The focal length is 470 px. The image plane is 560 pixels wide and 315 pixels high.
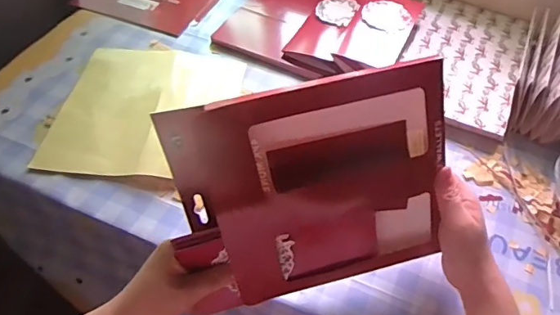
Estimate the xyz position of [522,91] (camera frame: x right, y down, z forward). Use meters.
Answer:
(0.313, -0.085, 0.586)

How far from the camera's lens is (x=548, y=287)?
1.516 feet

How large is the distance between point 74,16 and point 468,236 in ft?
2.063

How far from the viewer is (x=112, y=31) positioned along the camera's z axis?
0.702 m

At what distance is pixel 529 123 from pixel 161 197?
0.465 m

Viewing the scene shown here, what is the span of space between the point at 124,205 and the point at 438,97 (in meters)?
0.347

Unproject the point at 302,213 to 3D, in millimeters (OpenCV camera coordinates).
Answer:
(21, 50, 414)

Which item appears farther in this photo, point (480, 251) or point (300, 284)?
point (300, 284)

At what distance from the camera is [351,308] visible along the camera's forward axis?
448mm

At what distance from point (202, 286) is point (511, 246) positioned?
334 mm

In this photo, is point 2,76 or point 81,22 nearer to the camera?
point 2,76

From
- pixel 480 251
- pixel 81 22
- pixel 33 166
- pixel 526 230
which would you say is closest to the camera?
pixel 480 251

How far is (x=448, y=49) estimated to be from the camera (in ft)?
2.192

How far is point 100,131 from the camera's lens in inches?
22.59

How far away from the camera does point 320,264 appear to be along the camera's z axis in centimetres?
43.1

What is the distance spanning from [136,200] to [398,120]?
297 millimetres

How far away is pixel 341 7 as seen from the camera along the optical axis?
712 mm

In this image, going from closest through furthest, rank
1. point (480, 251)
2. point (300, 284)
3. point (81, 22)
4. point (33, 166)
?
point (480, 251) → point (300, 284) → point (33, 166) → point (81, 22)

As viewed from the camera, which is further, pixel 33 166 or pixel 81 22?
pixel 81 22

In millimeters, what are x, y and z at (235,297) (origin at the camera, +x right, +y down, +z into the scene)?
(-40, 128, 428)

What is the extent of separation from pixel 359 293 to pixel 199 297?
158 mm

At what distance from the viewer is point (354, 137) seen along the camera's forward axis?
40.8 cm

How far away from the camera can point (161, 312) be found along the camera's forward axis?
0.397m
